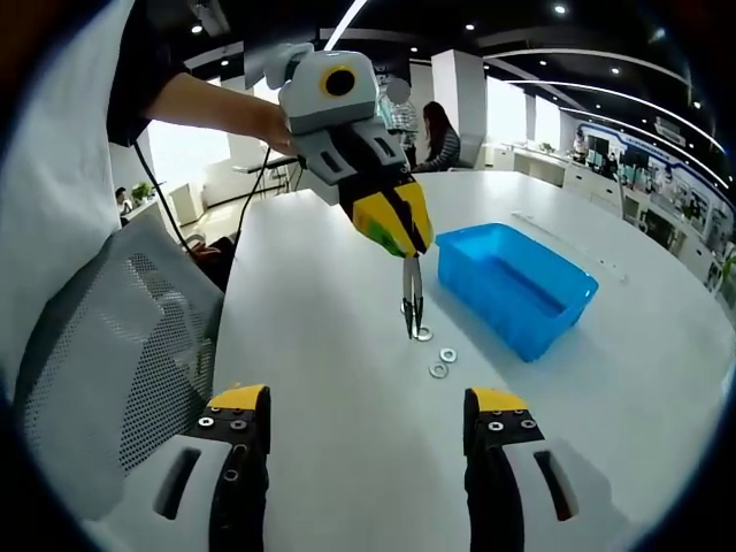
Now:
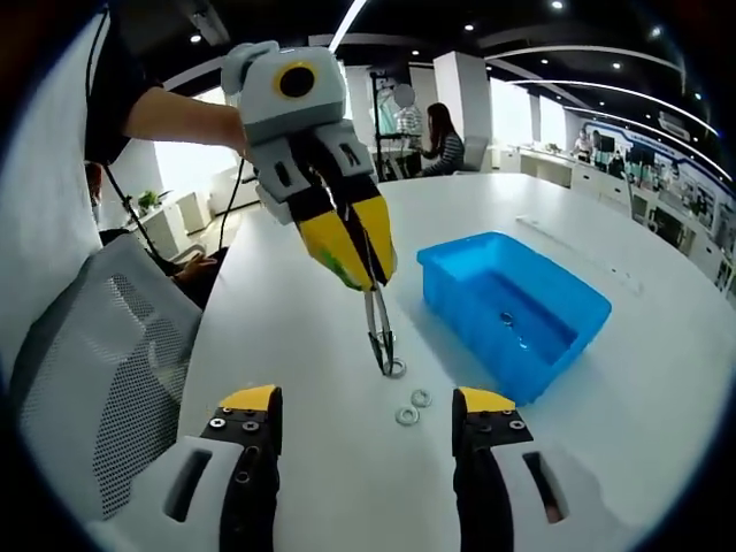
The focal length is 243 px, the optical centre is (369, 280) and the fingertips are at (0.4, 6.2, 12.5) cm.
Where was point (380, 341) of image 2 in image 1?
[413, 306]
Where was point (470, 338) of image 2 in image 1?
[481, 309]
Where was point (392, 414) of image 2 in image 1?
[423, 369]
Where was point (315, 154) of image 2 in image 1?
[354, 146]
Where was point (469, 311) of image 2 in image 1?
[479, 287]
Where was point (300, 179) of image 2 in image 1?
[347, 167]
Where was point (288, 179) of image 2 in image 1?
[336, 166]
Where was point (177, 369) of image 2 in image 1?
[202, 348]
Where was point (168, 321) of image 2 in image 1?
[188, 301]
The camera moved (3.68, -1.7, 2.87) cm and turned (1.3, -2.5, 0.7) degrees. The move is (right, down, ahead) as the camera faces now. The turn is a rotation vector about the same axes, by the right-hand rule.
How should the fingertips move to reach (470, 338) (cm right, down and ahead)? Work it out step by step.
Match in image 1: (481, 309)
Lens distortion: too large to triangulate
Depth by eye ≈ 18.3 cm
Right of the camera ≈ 8.3 cm
Down from the camera ≈ 4.7 cm
From the fingertips = (right, down, depth) - fingertips = (8.3, 4.7, 18.3) - (0.4, 6.2, 12.5) = (7.9, -1.5, 5.8) cm
If I closed now, would that point be between the fingertips? no
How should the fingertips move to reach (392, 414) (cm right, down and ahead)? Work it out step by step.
Match in image 1: (423, 369)
Lens distortion: large, but it has little effect on this depth
Corrected for the turn = (423, 369) rotated by (-1.3, 2.5, -0.7) degrees = (436, 376)
Shift in x = 436 - 392 = 44 px
Pixels from centre = 436 - 369 = 67 px
Depth = (focal length · move right - pixels from centre · move ahead) / shift = (243 · 3.68 - 67 · 2.87) / 44 = (894.24 - 192.29) / 44 = 701.95 / 44 = 16.0 cm
Right of the camera ≈ 1.7 cm
Down from the camera ≈ 9.9 cm
From the fingertips = (right, down, depth) - fingertips = (1.7, 9.9, 16.0) - (0.4, 6.2, 12.5) = (1.3, 3.7, 3.5) cm
If I closed now, would that point be between the fingertips? no
